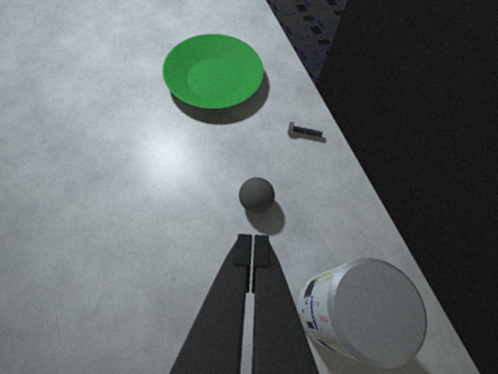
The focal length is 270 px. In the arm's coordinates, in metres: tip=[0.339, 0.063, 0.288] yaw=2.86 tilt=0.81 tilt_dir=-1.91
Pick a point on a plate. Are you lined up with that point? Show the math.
Plate: at (212, 71)
Spot straight below the gripper: (241, 282)
Gap right in the image ≈ -0.065 m
Gap up in the image ≈ 0.305 m
Image right, in the arm's axes = (cos(yaw), sin(yaw)) = (cos(2.86), sin(2.86)) = (-0.961, 0.278)
Image up, in the arm's axes = (-sin(yaw), cos(yaw)) = (-0.278, -0.961)
Move = gap right · image right + gap up · image up = -0.065 · (-0.961, 0.278) + 0.305 · (-0.278, -0.961) = (-0.022, -0.311) m
New position = tip + move = (0.339, 0.063) + (-0.022, -0.311) = (0.317, -0.248) m
Distance to move = √((-0.022)² + (-0.311)²) = 0.312 m
Lined up (within 0.02 m)? 0.312 ≥ 0.02, so no
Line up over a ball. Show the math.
Ball: at (257, 195)
Spot straight below the gripper: (241, 282)
Gap right in the image ≈ 0.010 m
Gap up in the image ≈ 0.089 m
Image right, in the arm's axes = (cos(yaw), sin(yaw)) = (cos(2.86), sin(2.86)) = (-0.961, 0.278)
Image up, in the arm's axes = (-sin(yaw), cos(yaw)) = (-0.278, -0.961)
Move = gap right · image right + gap up · image up = 0.010 · (-0.961, 0.278) + 0.089 · (-0.278, -0.961) = (-0.034, -0.083) m
New position = tip + move = (0.339, 0.063) + (-0.034, -0.083) = (0.305, -0.020) m
Distance to move = √((-0.034)² + (-0.083)²) = 0.090 m
Lined up already (within 0.02 m)? 0.090 ≥ 0.02, so no
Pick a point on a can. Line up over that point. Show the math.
Can: at (365, 312)
Spot straight below the gripper: (241, 282)
Gap right in the image ≈ 0.087 m
Gap up in the image ≈ -0.024 m
Image right, in the arm's axes = (cos(yaw), sin(yaw)) = (cos(2.86), sin(2.86)) = (-0.961, 0.278)
Image up, in the arm's axes = (-sin(yaw), cos(yaw)) = (-0.278, -0.961)
Move = gap right · image right + gap up · image up = 0.087 · (-0.961, 0.278) + (-0.024) · (-0.278, -0.961) = (-0.077, 0.047) m
New position = tip + move = (0.339, 0.063) + (-0.077, 0.047) = (0.262, 0.110) m
Distance to move = √((-0.077)² + 0.047²) = 0.090 m
Lined up already (within 0.02 m)? 0.090 ≥ 0.02, so no
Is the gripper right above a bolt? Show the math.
Bolt: at (303, 130)
Spot straight below the gripper: (241, 282)
Gap right in the image ≈ 0.072 m
Gap up in the image ≈ 0.203 m
Image right, in the arm's axes = (cos(yaw), sin(yaw)) = (cos(2.86), sin(2.86)) = (-0.961, 0.278)
Image up, in the arm's axes = (-sin(yaw), cos(yaw)) = (-0.278, -0.961)
Move = gap right · image right + gap up · image up = 0.072 · (-0.961, 0.278) + 0.203 · (-0.278, -0.961) = (-0.126, -0.175) m
New position = tip + move = (0.339, 0.063) + (-0.126, -0.175) = (0.213, -0.112) m
Distance to move = √((-0.126)² + (-0.175)²) = 0.216 m
Lined up (within 0.02 m)? 0.216 ≥ 0.02, so no
